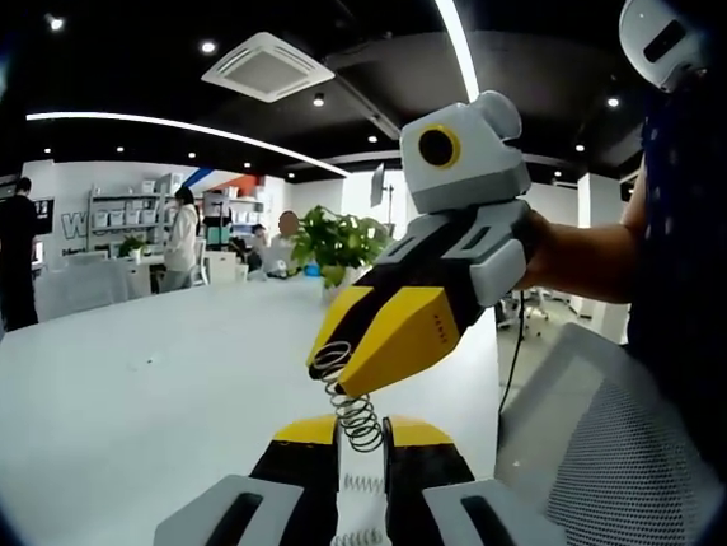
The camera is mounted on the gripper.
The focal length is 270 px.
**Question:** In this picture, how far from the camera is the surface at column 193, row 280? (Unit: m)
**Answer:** 2.15

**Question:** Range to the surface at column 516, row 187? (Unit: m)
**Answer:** 0.13

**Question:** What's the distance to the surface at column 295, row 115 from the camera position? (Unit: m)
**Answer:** 3.85

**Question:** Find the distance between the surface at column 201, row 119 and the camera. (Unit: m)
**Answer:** 3.34

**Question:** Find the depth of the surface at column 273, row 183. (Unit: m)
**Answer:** 6.19

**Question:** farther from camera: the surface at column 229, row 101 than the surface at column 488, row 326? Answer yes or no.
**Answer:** yes

